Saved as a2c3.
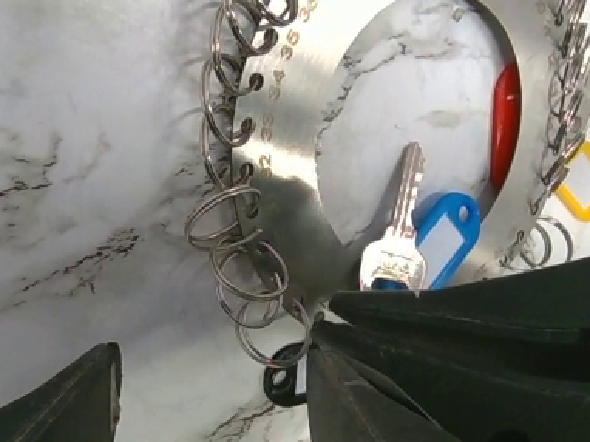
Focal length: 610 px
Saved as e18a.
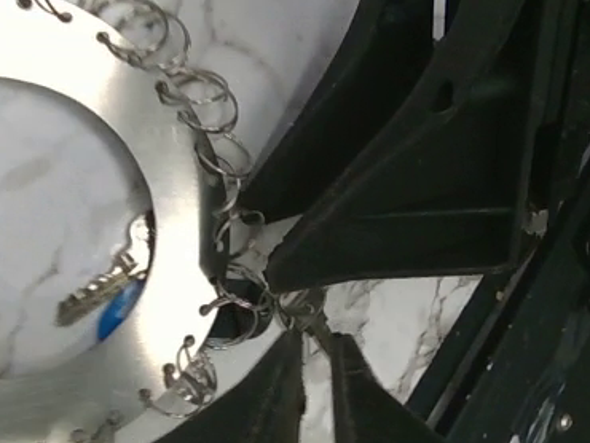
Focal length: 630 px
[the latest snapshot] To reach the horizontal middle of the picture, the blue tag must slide right.
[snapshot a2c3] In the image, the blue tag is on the right.
